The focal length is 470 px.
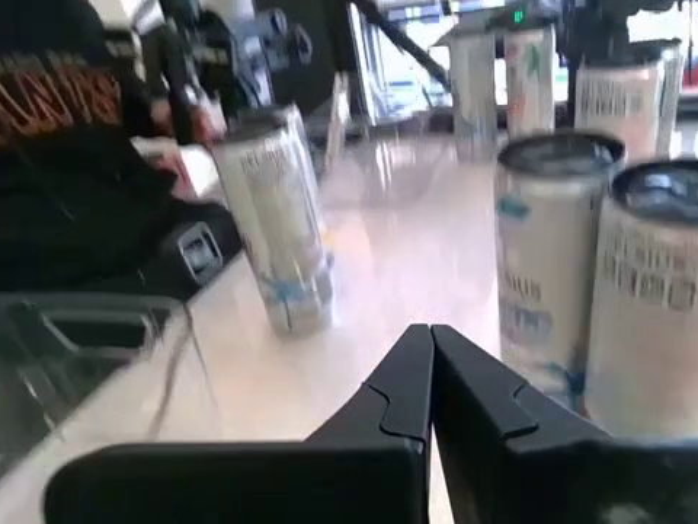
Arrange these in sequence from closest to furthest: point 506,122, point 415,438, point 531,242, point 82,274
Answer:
1. point 415,438
2. point 531,242
3. point 82,274
4. point 506,122

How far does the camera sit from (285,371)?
1.132 feet

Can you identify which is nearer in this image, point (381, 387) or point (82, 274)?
point (381, 387)

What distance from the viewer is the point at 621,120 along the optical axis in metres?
0.330

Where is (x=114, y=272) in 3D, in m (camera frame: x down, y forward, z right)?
(0.010, 0.467, -0.221)

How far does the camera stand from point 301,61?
823 mm

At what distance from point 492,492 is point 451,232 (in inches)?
16.19

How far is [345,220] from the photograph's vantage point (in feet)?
1.729

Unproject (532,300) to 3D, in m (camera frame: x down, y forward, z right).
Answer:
(0.019, 0.221, 0.089)

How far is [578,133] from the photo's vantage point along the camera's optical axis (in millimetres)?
212

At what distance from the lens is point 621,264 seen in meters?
0.159

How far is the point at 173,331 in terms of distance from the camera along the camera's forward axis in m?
0.421

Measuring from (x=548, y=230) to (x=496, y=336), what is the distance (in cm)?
14.7

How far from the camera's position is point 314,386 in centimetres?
32.7

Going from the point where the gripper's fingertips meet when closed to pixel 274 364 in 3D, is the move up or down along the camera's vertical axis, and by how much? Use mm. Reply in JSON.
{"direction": "down", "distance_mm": 57}

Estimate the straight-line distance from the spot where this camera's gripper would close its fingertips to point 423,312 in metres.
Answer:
0.263

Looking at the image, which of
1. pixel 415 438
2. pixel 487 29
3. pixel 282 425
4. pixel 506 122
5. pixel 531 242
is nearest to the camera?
pixel 415 438

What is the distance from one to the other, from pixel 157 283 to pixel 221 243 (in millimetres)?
74

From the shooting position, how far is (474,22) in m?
0.542

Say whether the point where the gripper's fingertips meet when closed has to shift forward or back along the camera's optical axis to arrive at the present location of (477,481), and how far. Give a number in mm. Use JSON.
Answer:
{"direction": "back", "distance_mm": 41}

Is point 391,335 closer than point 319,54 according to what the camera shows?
Yes

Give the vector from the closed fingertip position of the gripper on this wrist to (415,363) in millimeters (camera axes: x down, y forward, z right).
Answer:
(-1, -26, -9)

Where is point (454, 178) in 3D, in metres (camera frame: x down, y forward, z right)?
(-0.102, 0.565, 0.129)

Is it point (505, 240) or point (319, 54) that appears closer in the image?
point (505, 240)

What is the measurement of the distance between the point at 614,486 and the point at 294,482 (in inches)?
0.94

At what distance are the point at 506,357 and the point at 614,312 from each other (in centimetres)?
9.7

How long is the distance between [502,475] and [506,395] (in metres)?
0.014
